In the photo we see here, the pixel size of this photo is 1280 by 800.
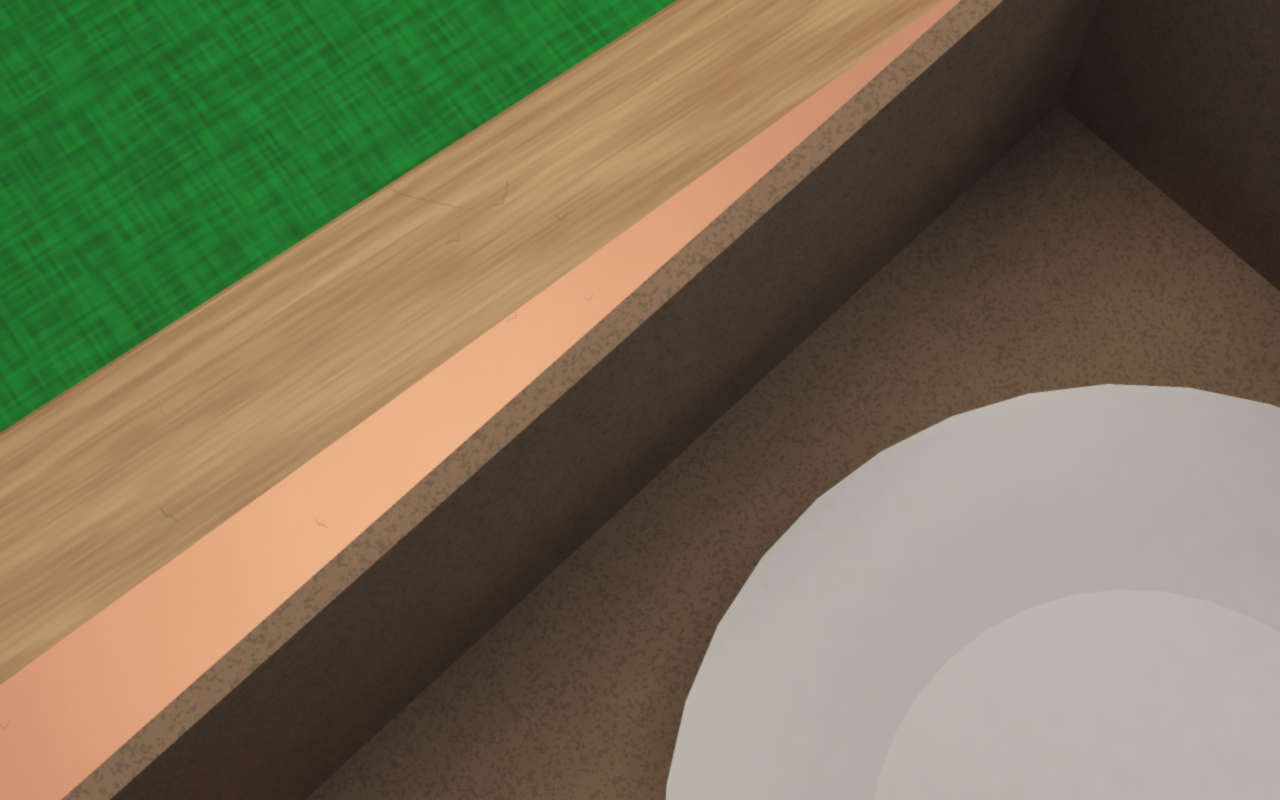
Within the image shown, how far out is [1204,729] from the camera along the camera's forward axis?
50.4 cm

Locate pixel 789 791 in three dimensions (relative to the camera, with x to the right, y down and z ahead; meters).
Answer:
(0.039, 0.101, 0.494)

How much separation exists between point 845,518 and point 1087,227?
12.1 cm

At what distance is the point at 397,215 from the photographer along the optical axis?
57.0 cm

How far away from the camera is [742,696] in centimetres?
49.7

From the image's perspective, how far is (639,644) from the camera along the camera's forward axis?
1.704 feet

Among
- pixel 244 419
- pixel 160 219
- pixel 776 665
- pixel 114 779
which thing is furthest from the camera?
pixel 160 219

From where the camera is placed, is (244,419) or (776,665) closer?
(776,665)

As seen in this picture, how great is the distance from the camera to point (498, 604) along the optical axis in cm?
50.9

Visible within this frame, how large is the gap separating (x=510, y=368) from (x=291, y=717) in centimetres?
14.2

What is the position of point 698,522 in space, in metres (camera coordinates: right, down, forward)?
(0.016, 0.034, 0.531)

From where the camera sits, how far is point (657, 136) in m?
0.576

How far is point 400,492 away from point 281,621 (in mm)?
137

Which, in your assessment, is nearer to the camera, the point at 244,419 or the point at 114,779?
the point at 114,779

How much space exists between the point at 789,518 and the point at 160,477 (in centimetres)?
17.9

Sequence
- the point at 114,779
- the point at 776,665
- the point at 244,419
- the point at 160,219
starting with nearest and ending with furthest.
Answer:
the point at 114,779 → the point at 776,665 → the point at 244,419 → the point at 160,219

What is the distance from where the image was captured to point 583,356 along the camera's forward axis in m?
0.423

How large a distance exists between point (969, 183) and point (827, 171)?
0.411ft

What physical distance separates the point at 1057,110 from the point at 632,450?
17.8cm

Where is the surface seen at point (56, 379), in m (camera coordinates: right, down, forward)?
(-0.383, -0.013, 1.254)

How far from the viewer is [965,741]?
19.86 inches

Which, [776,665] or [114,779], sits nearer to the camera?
[114,779]

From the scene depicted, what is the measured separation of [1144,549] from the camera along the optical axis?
517mm
